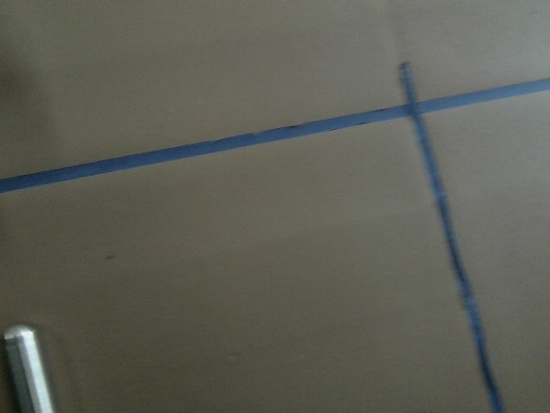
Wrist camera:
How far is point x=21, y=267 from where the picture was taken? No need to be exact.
The camera is 29 cm from point x=21, y=267.

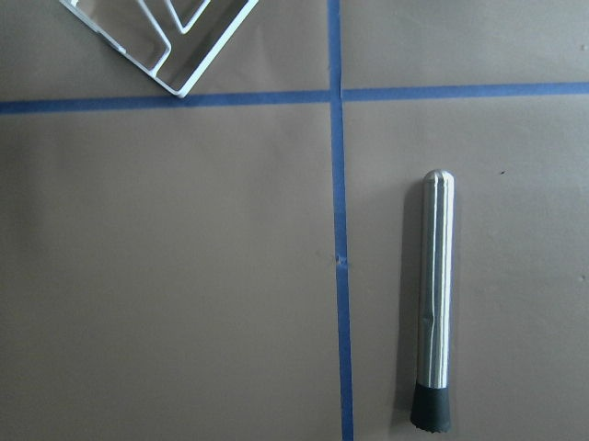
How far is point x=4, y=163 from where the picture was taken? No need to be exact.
The camera is 33 cm from point x=4, y=163.

